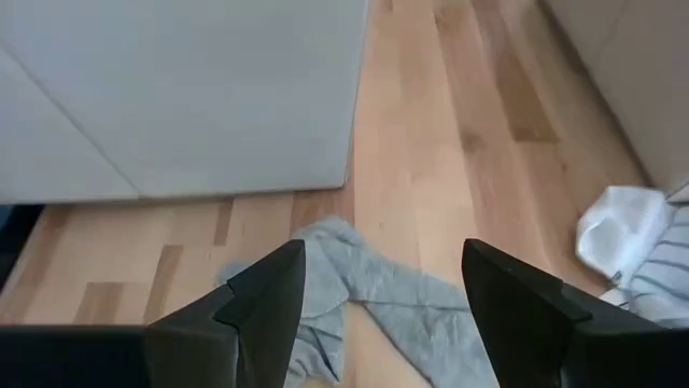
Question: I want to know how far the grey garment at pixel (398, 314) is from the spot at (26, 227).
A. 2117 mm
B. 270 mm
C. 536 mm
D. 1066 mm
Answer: B

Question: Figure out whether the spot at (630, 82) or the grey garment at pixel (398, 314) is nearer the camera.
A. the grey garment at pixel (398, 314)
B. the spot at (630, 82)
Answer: A

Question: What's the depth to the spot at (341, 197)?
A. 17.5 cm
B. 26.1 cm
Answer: B

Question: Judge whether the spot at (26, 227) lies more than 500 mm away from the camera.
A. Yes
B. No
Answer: B

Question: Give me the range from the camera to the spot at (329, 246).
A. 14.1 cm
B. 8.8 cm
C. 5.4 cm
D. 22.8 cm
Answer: D

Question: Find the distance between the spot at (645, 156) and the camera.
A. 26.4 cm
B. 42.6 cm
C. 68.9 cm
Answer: A

